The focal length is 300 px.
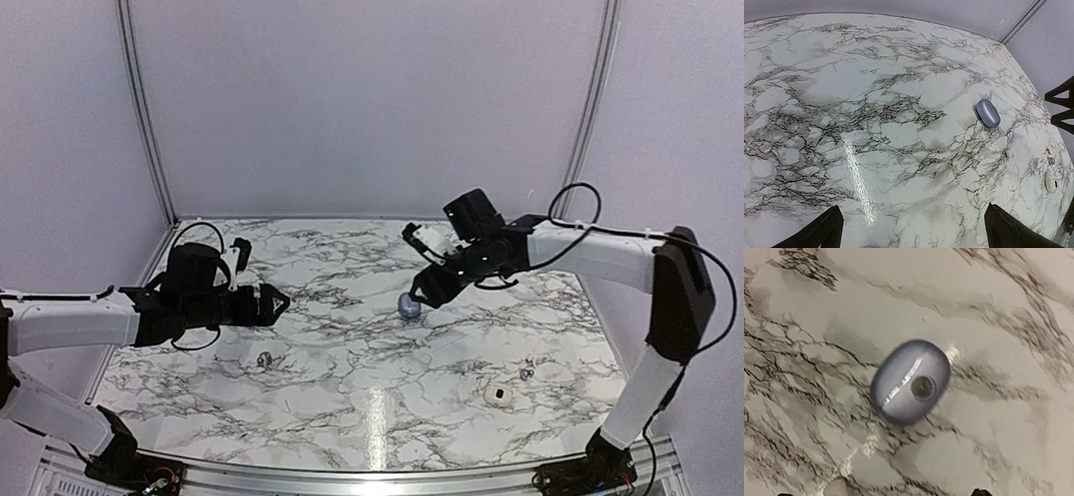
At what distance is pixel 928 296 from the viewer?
245mm

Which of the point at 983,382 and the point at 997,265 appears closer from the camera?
the point at 983,382

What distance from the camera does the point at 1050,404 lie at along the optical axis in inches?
9.26

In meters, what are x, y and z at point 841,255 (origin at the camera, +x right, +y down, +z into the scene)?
(-0.059, -0.102, 0.248)

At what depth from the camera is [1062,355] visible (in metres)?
0.24

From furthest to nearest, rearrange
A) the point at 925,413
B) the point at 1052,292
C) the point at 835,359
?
the point at 1052,292 → the point at 835,359 → the point at 925,413

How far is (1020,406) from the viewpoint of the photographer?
0.766 ft

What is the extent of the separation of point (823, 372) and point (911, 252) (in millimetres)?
128

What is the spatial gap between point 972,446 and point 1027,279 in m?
0.15

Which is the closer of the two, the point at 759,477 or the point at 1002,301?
the point at 759,477

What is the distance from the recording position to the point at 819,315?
0.776 feet

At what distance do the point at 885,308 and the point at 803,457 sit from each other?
0.440 ft

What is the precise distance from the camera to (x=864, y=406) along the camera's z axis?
0.23 meters

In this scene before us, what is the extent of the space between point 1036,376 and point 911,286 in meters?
0.13

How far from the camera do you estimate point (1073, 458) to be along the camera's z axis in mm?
228

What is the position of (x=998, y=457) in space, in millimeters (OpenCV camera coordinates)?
(71, 67, 225)

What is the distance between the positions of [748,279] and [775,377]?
98 millimetres

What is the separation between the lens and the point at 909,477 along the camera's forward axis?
0.22 meters

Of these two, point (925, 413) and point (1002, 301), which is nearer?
point (925, 413)

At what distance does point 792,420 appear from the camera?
22.0 cm

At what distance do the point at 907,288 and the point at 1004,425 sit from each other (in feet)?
0.45

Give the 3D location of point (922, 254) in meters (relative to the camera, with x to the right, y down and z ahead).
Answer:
(0.013, -0.102, 0.252)

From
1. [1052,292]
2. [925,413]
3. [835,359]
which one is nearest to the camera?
[925,413]
